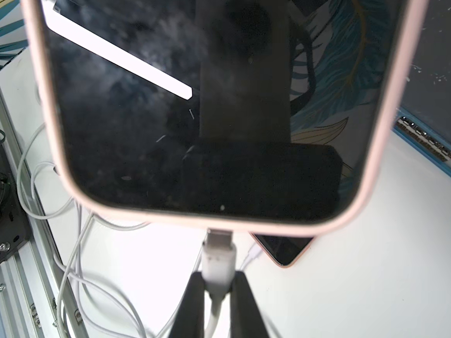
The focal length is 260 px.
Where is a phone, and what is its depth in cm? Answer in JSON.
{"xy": [146, 10], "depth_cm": 5.7}
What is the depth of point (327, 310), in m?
0.268
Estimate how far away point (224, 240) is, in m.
0.084
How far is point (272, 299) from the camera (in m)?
0.283
